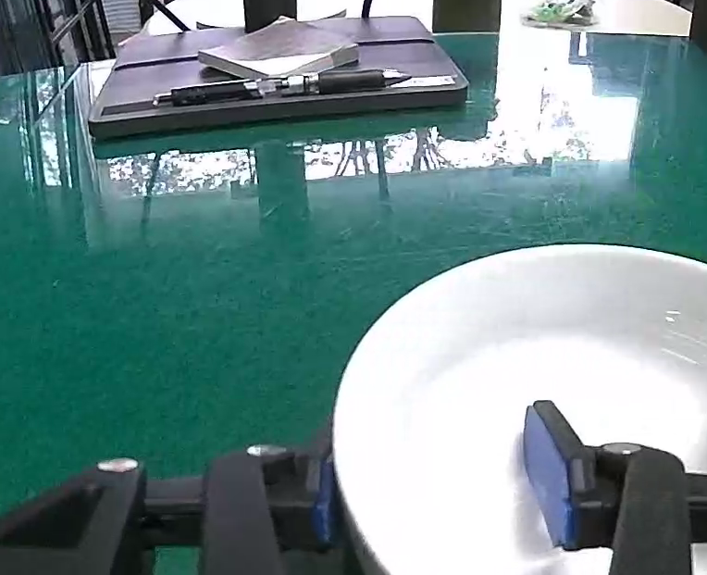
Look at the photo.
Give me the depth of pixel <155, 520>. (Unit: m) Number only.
0.096
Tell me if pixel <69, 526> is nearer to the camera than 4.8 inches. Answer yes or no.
Yes
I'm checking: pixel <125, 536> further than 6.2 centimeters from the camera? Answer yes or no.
Yes
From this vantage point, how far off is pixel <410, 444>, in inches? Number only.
5.3
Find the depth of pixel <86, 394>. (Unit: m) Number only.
0.205
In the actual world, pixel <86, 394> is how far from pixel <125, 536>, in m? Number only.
0.136
